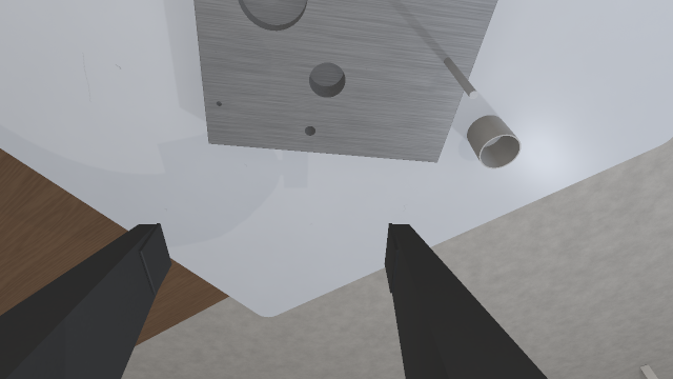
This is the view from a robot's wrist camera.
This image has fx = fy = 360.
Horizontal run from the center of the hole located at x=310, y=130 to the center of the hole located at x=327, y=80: 4.5 cm
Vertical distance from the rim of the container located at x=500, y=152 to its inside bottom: 3.2 cm
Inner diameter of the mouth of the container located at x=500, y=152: 3.3 cm
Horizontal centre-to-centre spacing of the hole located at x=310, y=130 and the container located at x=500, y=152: 16.2 cm
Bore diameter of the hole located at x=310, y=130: 0.9 cm
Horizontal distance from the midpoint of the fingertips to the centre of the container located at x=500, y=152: 18.6 cm
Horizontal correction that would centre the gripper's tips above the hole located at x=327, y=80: 2.8 cm
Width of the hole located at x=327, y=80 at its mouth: 2.7 cm
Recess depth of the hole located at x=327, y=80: 2.0 cm
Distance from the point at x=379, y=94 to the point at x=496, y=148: 13.4 cm
